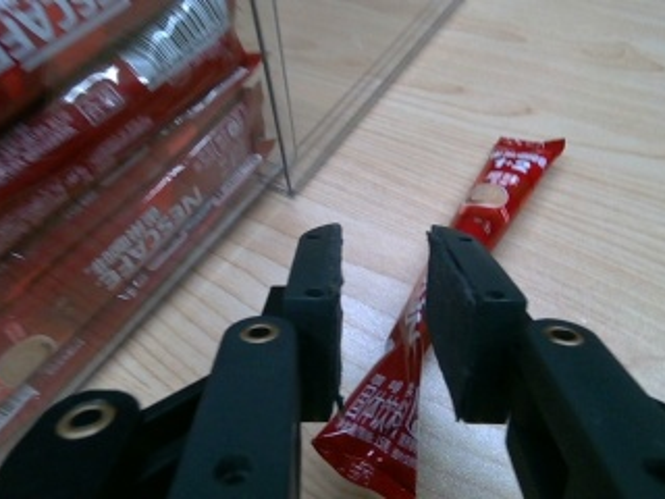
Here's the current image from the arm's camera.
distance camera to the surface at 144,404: 13.1 centimetres
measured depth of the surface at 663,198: 16.6 centimetres
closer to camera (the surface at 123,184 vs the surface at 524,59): The surface at 123,184
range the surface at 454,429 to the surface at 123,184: 11.0 centimetres
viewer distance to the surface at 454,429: 12.2 centimetres
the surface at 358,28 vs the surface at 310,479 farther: The surface at 358,28
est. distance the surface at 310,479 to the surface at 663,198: 16.1 centimetres
